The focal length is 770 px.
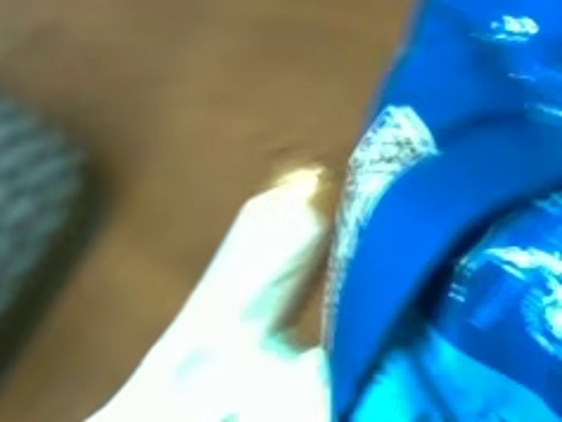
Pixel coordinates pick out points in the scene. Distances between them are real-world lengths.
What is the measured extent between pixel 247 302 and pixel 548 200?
1.235 feet

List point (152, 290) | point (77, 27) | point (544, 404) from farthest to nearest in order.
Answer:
point (77, 27) → point (152, 290) → point (544, 404)

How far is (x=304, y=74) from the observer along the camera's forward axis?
561 mm

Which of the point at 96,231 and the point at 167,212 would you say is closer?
the point at 167,212

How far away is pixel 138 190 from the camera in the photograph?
2.058ft

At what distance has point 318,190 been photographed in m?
0.46

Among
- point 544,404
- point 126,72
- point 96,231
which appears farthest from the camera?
point 126,72

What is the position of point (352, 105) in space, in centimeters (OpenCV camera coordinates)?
(4.9, -7.0, 51.7)

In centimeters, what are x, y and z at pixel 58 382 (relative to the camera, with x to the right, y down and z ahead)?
(-16.2, 12.7, 58.5)

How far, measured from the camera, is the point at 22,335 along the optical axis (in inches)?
24.52

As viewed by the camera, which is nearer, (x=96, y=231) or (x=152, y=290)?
(x=152, y=290)

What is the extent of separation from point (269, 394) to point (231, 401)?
0.05 meters

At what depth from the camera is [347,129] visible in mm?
510

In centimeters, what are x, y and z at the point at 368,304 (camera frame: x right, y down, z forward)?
(0.9, 1.0, 8.0)

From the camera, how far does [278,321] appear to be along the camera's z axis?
45.9 cm

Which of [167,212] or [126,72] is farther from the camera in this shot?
[126,72]

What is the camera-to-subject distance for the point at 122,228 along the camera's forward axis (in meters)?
0.62

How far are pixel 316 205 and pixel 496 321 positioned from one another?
38.0 centimetres

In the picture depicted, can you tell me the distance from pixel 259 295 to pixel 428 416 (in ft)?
1.23

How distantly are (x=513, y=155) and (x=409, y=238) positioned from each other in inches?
0.56

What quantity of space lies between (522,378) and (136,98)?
2.110 ft

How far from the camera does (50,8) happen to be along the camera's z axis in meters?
0.87

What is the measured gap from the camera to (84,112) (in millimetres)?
734
